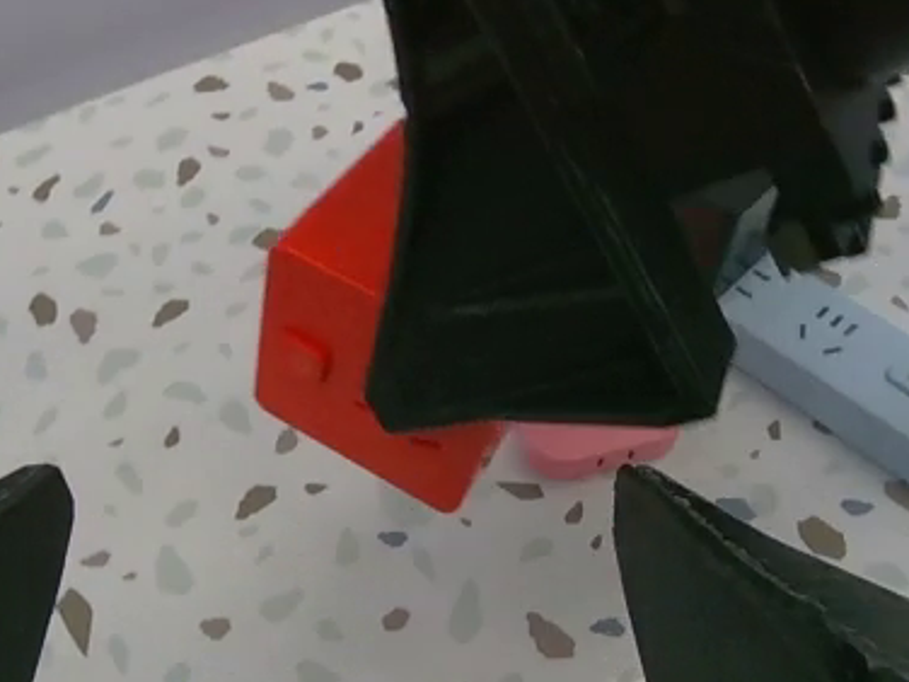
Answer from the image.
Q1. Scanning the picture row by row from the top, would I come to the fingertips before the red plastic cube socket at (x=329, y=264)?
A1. No.

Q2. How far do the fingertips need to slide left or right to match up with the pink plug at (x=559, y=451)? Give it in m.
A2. To be in line with the pink plug at (x=559, y=451), the fingertips should slide 0.074 m to the right.

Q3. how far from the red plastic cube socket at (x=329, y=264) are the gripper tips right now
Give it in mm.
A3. The red plastic cube socket at (x=329, y=264) sits 59 mm from the gripper's fingertips.

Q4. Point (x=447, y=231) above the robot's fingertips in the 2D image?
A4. Yes.

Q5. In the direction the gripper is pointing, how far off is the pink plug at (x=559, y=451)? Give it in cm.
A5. In the gripper's forward direction, the gap from the tips to the pink plug at (x=559, y=451) measures 12.7 cm.

